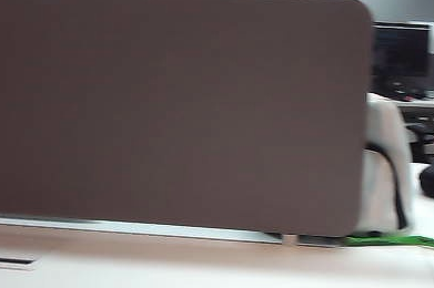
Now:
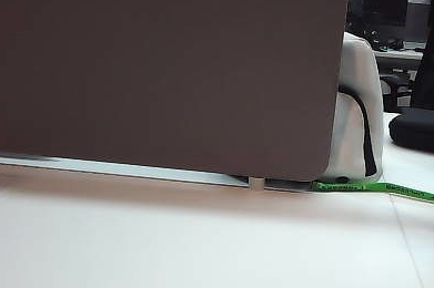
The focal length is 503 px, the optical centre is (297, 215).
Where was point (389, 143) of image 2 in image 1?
[418, 194]
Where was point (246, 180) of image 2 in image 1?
[280, 236]
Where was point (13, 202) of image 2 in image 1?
[60, 265]
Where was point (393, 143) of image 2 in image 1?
[423, 194]
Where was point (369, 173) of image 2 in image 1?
[400, 226]
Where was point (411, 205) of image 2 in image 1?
out of view
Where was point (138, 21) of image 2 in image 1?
[177, 92]
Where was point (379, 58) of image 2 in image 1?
[404, 108]
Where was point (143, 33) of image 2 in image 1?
[182, 103]
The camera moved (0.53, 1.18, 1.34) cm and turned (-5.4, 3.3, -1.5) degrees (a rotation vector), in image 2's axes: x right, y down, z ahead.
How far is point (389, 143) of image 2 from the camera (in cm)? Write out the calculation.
Match in image 1: (418, 194)
Lens distortion: small
With the camera's turn undone = (418, 194) rotated by (5.4, -3.3, 1.5) degrees = (390, 150)
Parallax in y = 150 − 143 = 7 px, too small to triangulate
Estimated depth ≈ 107.5 cm
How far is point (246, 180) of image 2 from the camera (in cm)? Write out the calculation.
Match in image 1: (280, 236)
Lens distortion: small
With the camera's turn undone = (280, 236) rotated by (5.4, -3.3, 1.5) degrees = (251, 188)
Parallax in y = 188 − 180 = 8 px, too small to triangulate
Estimated depth ≈ 76.5 cm
